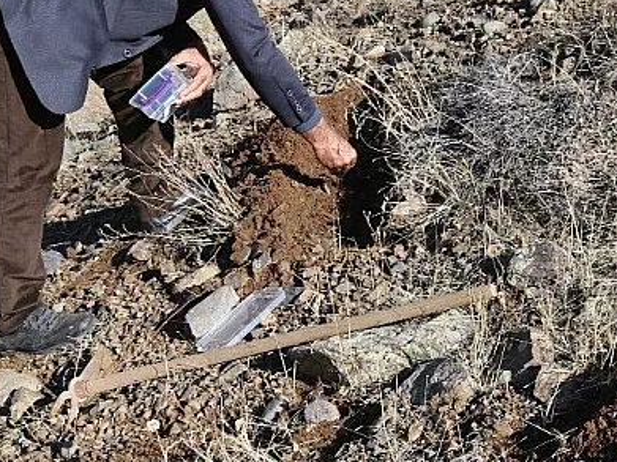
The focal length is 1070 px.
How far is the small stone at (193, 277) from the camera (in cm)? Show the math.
Endpoints: (172, 291), (218, 266)
True size ≈ 18.7 cm
Size in the image = sqrt((218 - 172)^2 + (291 - 266)^2) = 52 px
Distance = focal length * true size / size in the image = 1070 * 18.7 / 52 = 384.8 cm
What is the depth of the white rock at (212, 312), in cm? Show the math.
Endpoints: (189, 330), (237, 294)
True size ≈ 20.3 cm
Size in the image = sqrt((237 - 189)^2 + (330 - 294)^2) = 60 px
Distance = focal length * true size / size in the image = 1070 * 20.3 / 60 = 362.0 cm
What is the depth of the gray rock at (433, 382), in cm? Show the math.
Endpoints: (399, 388), (475, 384)
True size ≈ 21.8 cm
Size in the image = sqrt((475 - 399)^2 + (388 - 384)^2) = 76 px
Distance = focal length * true size / size in the image = 1070 * 21.8 / 76 = 306.9 cm
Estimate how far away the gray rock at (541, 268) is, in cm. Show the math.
Endpoints: (506, 266), (569, 266)
True size ≈ 19.8 cm
Size in the image = 569 - 506 = 63 px
Distance = focal length * true size / size in the image = 1070 * 19.8 / 63 = 336.3 cm
